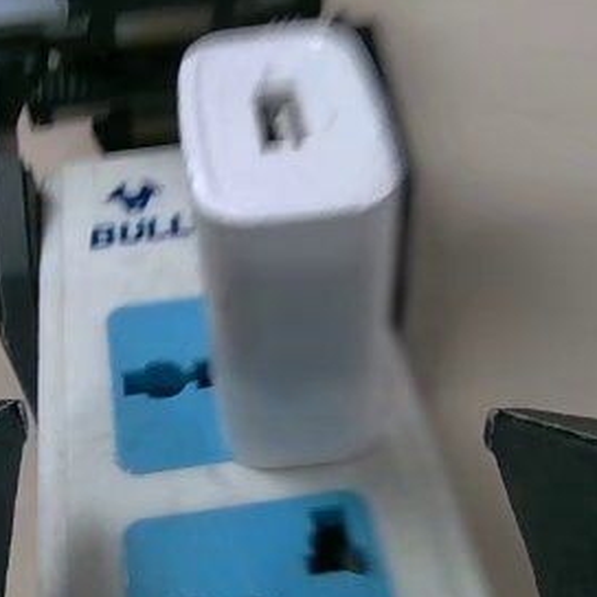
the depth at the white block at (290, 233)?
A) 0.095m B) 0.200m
A)
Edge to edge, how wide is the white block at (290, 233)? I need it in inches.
0.9in
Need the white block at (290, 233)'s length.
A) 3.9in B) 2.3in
B)
